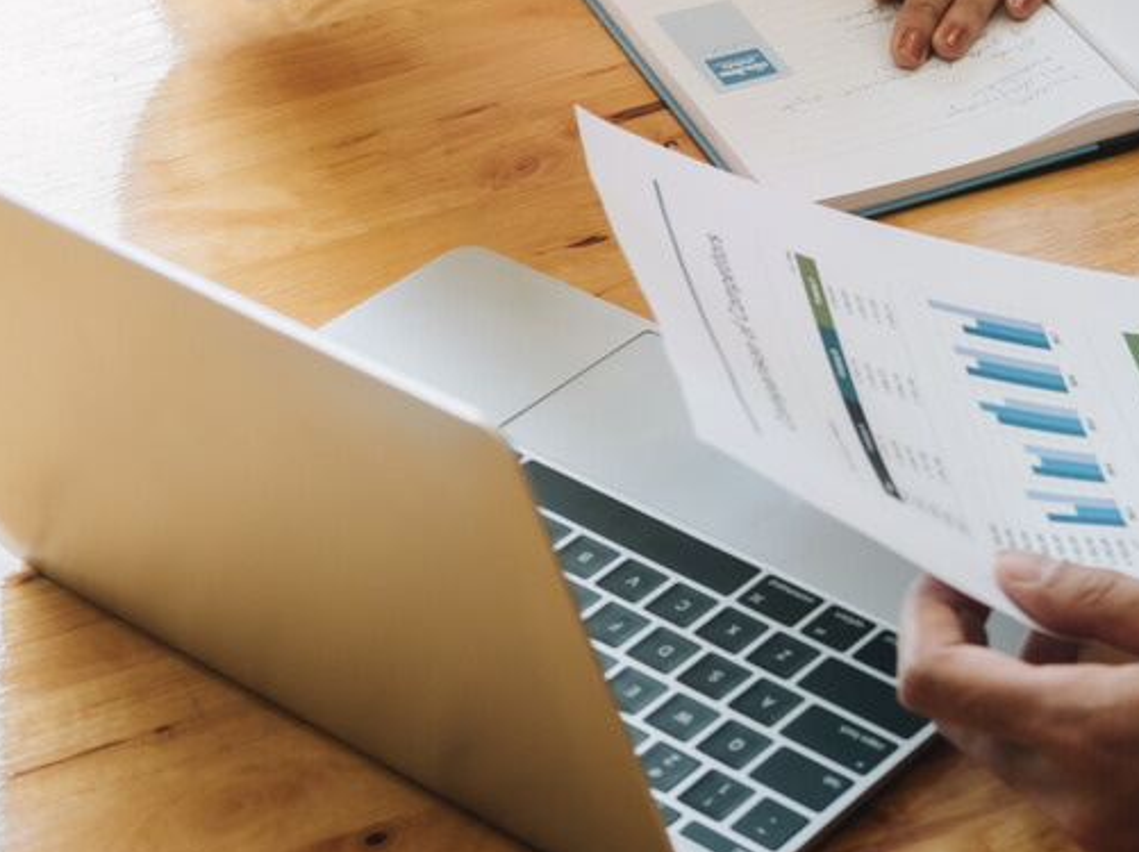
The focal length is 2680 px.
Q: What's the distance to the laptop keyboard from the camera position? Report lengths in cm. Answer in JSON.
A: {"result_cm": 73.6}
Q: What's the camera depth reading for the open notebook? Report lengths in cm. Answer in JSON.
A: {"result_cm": 94.4}
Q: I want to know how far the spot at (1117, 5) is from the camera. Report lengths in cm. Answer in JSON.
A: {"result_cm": 98.7}
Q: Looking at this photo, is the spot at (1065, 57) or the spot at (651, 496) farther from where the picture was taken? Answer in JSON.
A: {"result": "spot at (1065, 57)"}
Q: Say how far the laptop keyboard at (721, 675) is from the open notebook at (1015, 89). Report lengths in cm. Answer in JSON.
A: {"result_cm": 28.2}
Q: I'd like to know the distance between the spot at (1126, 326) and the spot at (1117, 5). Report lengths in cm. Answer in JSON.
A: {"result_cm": 20.3}
